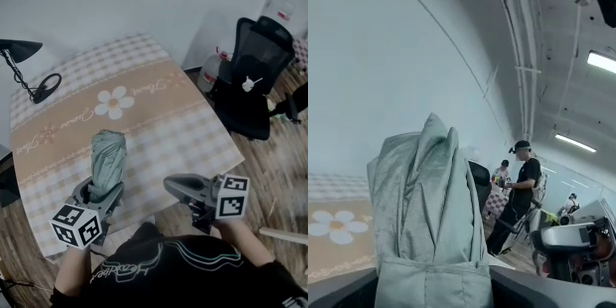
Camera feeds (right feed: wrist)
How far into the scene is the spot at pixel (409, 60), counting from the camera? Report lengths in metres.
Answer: 1.058 m
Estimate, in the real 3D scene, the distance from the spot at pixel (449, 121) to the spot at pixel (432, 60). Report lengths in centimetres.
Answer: 66.8 cm
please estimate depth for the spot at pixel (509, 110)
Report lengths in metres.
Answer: 3.537 m
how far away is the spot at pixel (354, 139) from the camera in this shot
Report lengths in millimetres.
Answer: 815 mm
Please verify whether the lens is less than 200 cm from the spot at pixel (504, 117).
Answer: no
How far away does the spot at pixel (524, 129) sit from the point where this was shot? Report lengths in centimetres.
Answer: 443.6 cm
